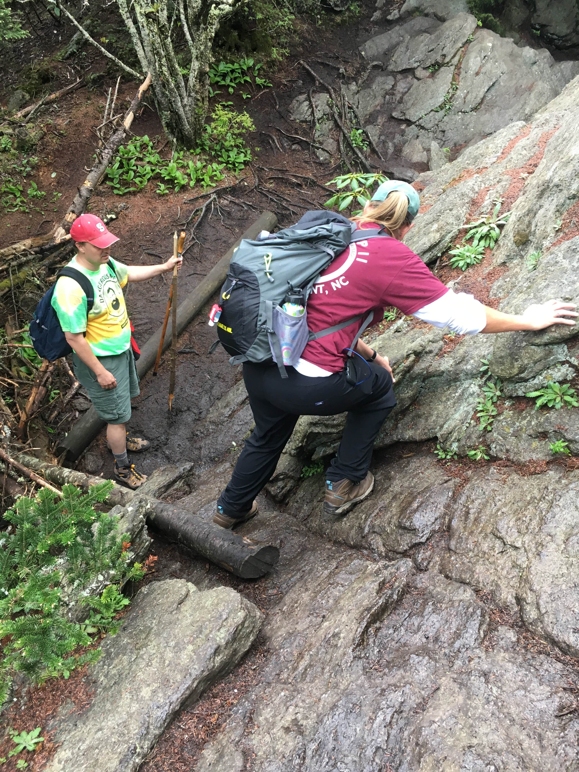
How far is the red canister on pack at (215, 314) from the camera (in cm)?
324.8
